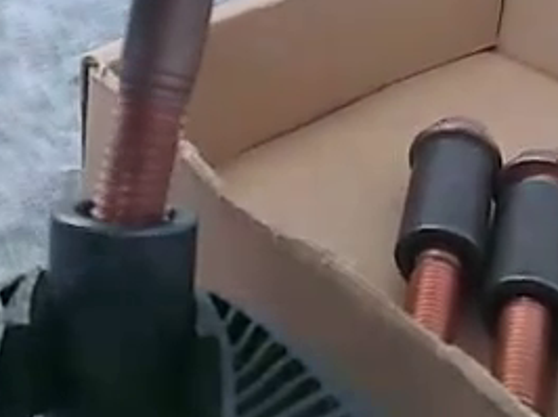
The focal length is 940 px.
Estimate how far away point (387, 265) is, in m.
0.205
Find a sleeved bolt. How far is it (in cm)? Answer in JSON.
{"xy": [454, 156], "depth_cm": 21.2}
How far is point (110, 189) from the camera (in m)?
0.111
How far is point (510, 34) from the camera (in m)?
0.288
